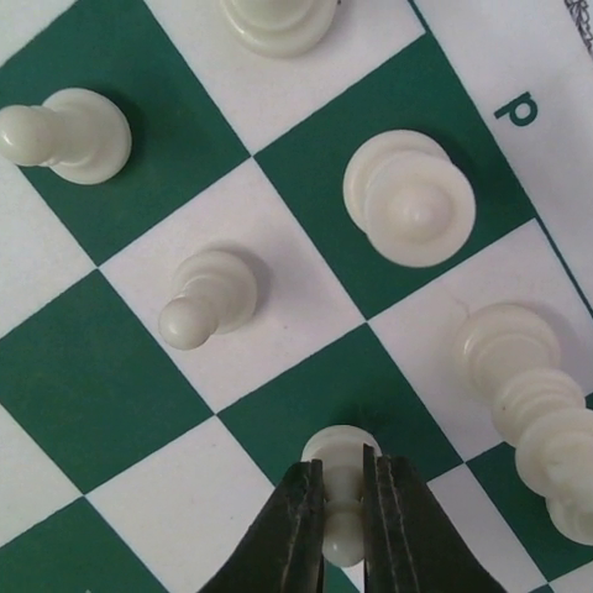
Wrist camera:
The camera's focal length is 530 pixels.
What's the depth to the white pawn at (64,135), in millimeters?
I'd say 81 millimeters.
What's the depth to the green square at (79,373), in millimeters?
I'd say 107 millimeters.
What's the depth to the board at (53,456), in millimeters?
I'd say 113 millimeters.
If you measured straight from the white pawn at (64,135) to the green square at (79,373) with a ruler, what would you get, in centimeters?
Somewhere around 4.9 centimeters.
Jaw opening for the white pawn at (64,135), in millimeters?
About 22 millimeters, judging by the image.
